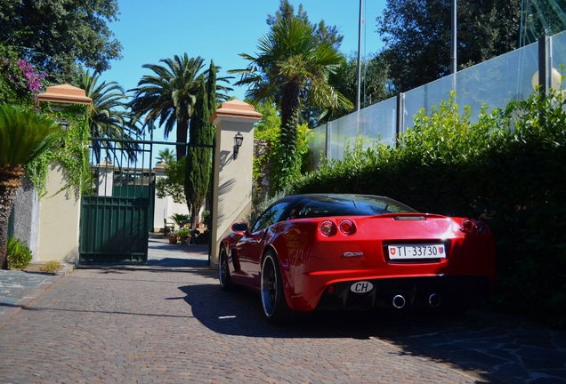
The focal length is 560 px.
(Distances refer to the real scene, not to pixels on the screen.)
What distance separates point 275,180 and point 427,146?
8767 mm

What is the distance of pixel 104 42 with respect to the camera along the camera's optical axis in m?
23.7

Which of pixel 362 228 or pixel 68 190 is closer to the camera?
pixel 362 228

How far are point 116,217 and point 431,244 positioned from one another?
9.08m

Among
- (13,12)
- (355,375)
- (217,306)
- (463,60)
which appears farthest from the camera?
(463,60)

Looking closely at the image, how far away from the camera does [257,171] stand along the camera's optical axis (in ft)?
55.4

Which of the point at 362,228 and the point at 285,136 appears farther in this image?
the point at 285,136

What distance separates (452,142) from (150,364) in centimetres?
497

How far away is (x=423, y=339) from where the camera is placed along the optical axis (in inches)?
202

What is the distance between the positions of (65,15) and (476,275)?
20.3 meters

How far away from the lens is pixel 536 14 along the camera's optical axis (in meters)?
9.82

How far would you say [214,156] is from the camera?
13586 millimetres

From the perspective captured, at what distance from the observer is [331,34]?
47000mm

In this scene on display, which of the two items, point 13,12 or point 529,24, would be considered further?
point 13,12

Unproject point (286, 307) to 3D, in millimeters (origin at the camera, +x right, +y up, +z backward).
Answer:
(30, -1115, -5434)

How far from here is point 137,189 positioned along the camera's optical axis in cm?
2145

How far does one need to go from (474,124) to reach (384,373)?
14.0ft

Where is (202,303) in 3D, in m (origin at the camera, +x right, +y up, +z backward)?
(-1.05, -1.45, -7.30)

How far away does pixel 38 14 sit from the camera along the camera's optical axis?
20719 mm

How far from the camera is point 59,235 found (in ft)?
39.2

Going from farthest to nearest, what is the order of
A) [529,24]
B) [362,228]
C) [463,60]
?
1. [463,60]
2. [529,24]
3. [362,228]

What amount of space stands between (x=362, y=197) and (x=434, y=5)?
2424cm

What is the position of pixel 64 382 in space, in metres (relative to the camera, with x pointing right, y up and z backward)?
(-1.44, -1.26, -3.71)
